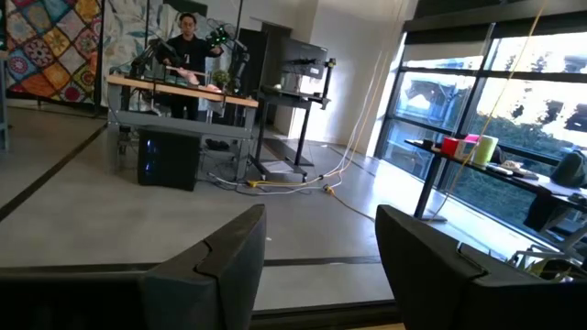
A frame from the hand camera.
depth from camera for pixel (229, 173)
About 3.04 m
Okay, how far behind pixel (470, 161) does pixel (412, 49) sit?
About 2.73 m
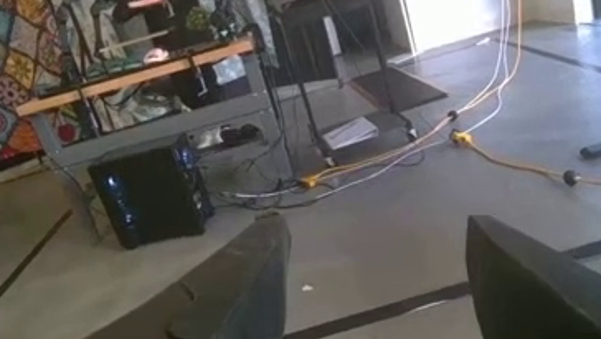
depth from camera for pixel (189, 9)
About 3.13 m
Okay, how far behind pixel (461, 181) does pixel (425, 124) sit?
About 0.79 m
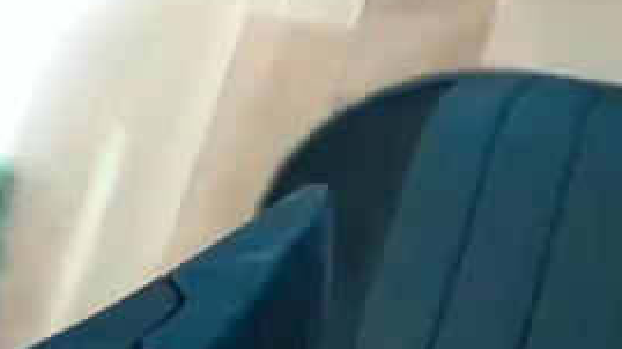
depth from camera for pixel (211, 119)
About 0.28 m
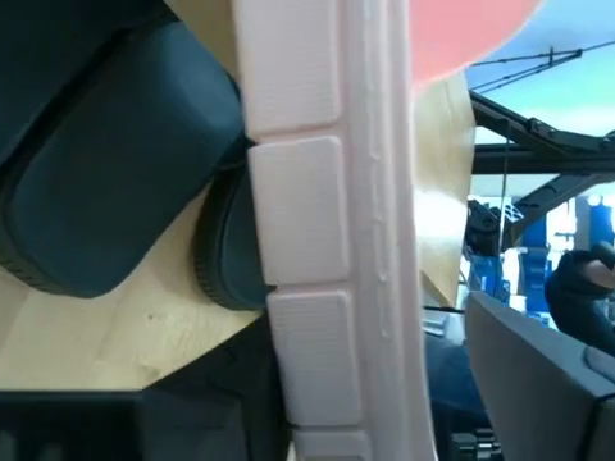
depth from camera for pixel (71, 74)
About 0.19 m
